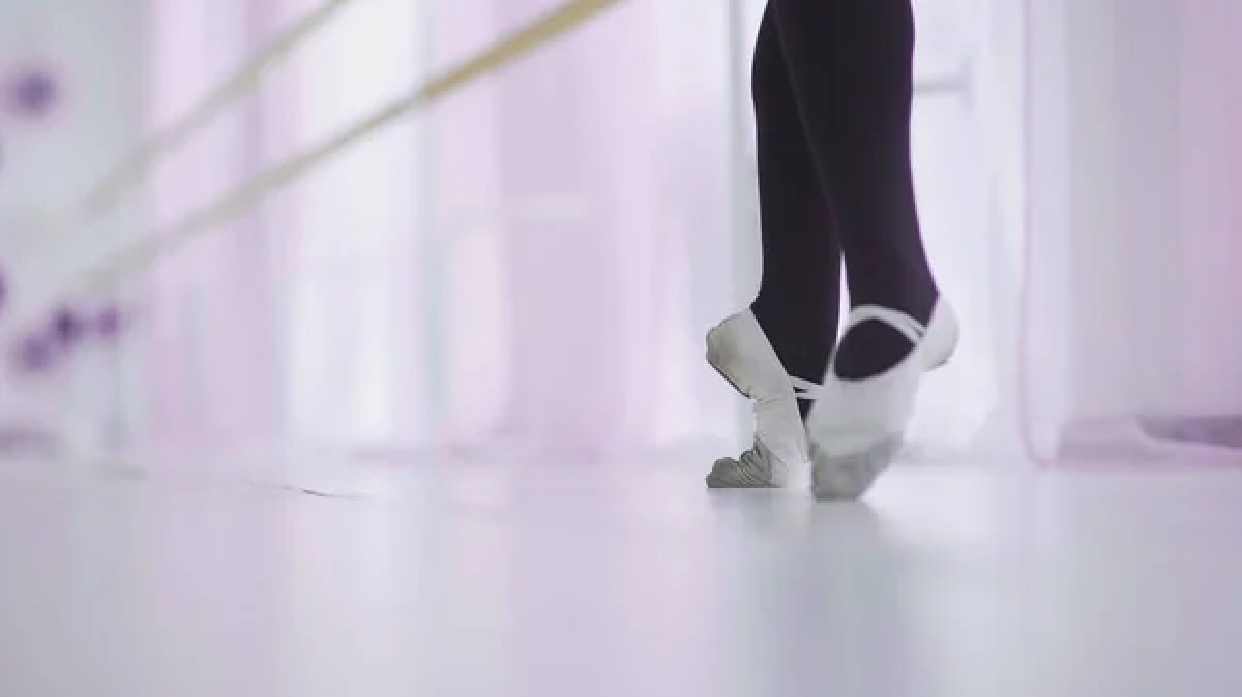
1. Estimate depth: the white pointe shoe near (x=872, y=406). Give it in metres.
Depth: 1.60 m.
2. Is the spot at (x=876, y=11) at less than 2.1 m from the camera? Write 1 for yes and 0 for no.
1
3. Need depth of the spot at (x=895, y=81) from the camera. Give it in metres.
It's about 1.63 m away.
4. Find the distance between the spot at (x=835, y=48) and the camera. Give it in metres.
Roughly 1.61 m.
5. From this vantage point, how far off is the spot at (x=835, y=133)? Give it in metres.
The spot at (x=835, y=133) sits about 1.62 m away.
